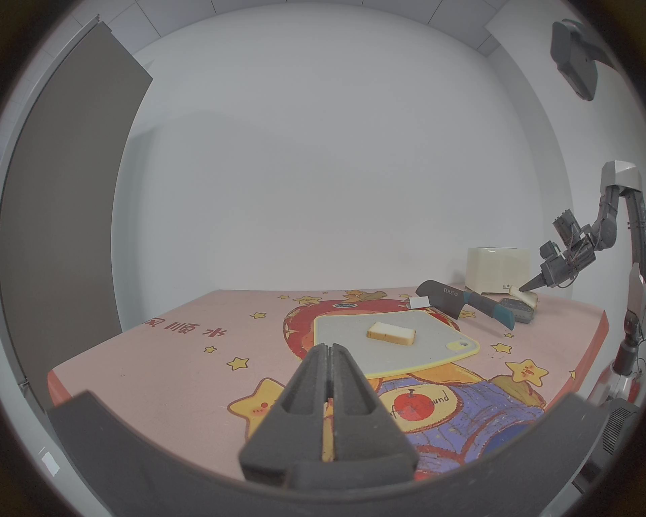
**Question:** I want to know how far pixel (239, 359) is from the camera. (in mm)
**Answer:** about 214 mm

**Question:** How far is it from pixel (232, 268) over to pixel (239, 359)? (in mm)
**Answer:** about 470 mm

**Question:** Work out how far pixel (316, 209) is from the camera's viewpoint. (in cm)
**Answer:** about 62.5 cm

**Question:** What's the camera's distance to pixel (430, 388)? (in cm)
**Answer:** about 15.1 cm

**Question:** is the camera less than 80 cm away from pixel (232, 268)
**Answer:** yes

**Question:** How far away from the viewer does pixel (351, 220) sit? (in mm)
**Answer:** about 636 mm

